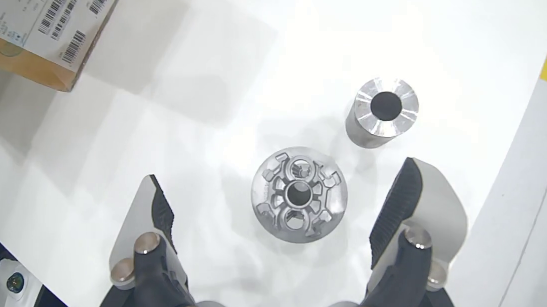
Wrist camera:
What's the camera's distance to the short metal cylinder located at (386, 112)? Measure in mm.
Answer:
144
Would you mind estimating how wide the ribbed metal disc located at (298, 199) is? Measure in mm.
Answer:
58
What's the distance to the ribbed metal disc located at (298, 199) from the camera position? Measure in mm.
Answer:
140
